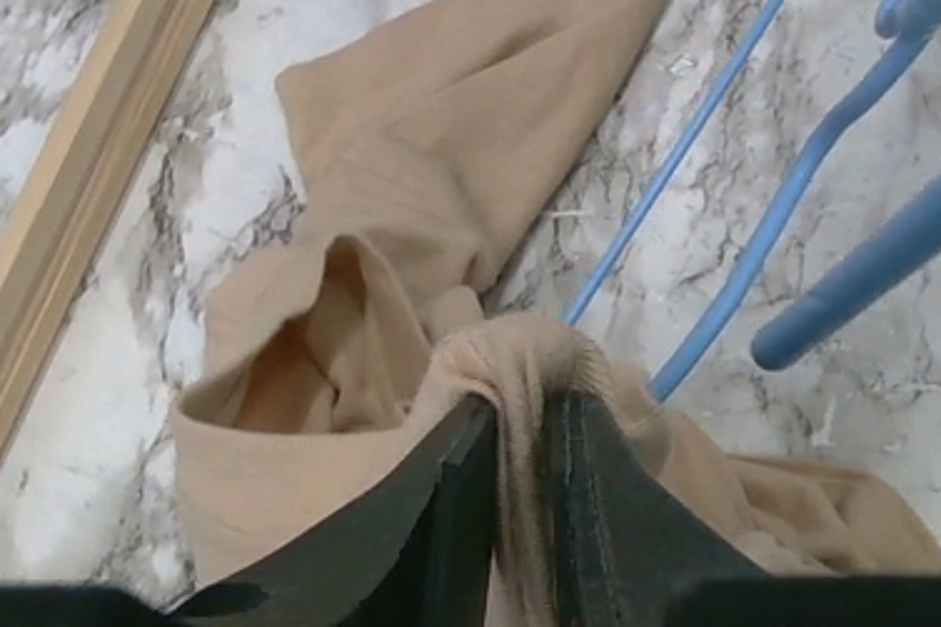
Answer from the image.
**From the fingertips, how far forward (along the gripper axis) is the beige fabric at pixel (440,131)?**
The beige fabric: 21.7 centimetres.

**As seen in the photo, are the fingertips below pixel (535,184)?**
Yes.

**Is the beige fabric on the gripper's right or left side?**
Left for the beige fabric.

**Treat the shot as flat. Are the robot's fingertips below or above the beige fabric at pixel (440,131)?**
In the shot, the robot's fingertips are below the beige fabric at pixel (440,131).

